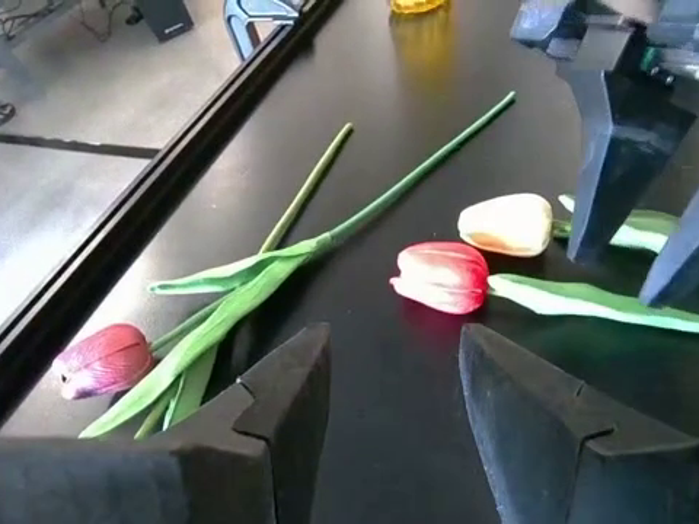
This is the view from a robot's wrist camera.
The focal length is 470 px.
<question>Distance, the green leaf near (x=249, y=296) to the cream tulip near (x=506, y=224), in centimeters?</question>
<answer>The real-world distance between the green leaf near (x=249, y=296) and the cream tulip near (x=506, y=224) is approximately 13.7 centimeters.</answer>
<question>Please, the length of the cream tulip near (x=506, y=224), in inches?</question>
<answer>The longest side of the cream tulip near (x=506, y=224) is approximately 1.8 inches.</answer>
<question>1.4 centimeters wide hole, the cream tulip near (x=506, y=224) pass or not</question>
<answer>nope</answer>
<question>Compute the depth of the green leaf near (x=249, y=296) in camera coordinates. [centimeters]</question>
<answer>The green leaf near (x=249, y=296) lies at roughly 25.1 centimeters from the camera.</answer>
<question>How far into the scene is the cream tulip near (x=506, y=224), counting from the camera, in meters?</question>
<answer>Looking through the camera, the cream tulip near (x=506, y=224) is about 0.231 meters away.</answer>
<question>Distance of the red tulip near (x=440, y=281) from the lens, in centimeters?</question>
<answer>From the viewpoint of this photo, the red tulip near (x=440, y=281) is 22.0 centimeters away.</answer>
